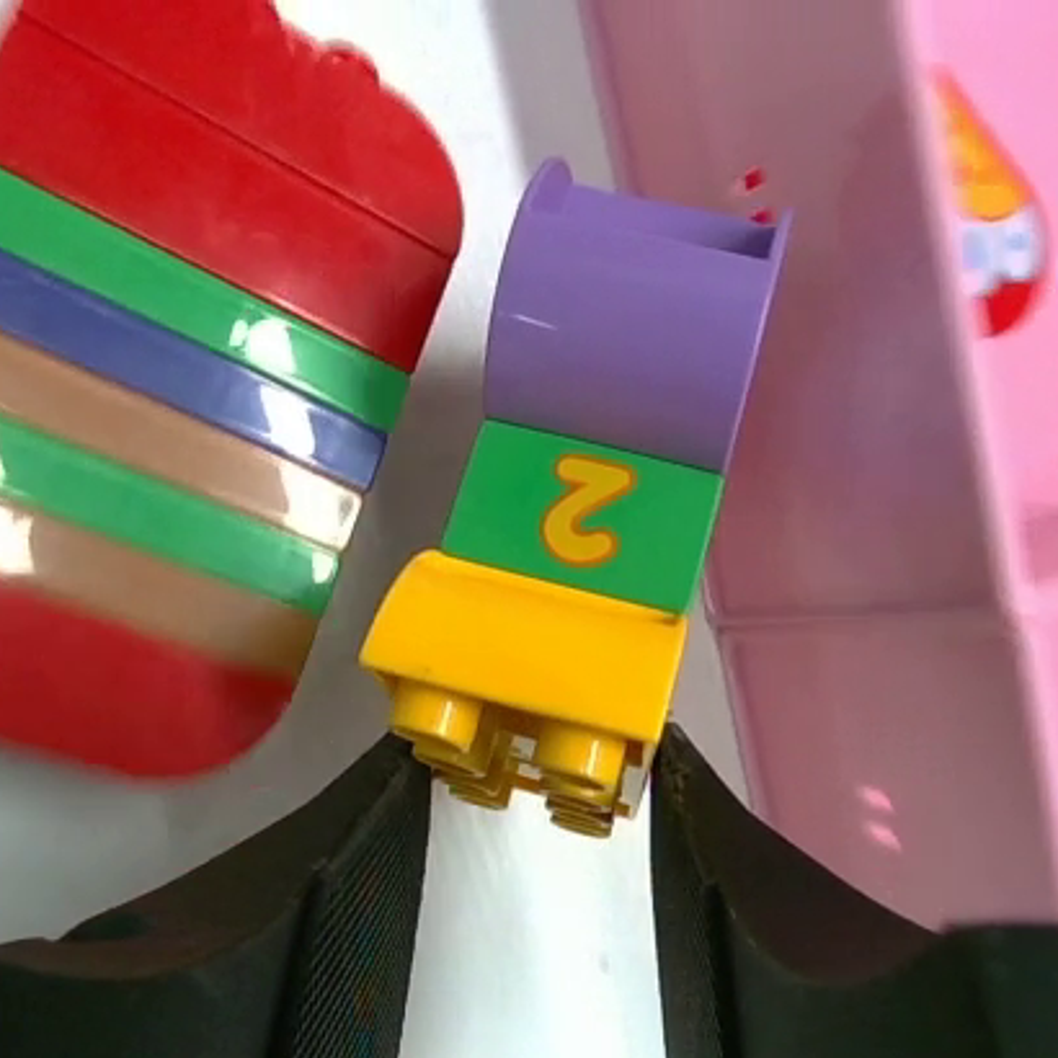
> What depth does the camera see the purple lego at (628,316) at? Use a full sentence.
The z-distance from the camera to the purple lego at (628,316) is 119 mm.
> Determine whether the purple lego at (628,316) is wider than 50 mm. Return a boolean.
false
